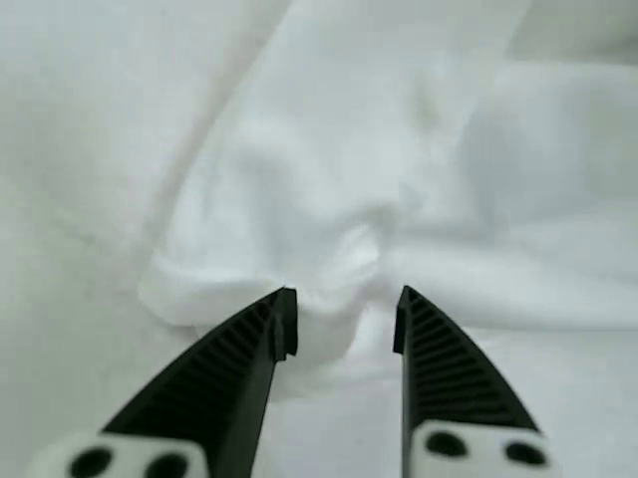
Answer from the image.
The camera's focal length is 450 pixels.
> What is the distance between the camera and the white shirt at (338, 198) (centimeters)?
approximately 14.4 centimeters
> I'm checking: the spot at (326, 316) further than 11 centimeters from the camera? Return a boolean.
true
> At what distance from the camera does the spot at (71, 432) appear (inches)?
approximately 7.8 inches
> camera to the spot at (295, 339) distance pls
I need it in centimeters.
approximately 13.3 centimeters
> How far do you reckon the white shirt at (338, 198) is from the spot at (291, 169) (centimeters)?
approximately 1.7 centimeters
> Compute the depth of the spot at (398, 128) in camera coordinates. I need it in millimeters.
approximately 144 millimeters
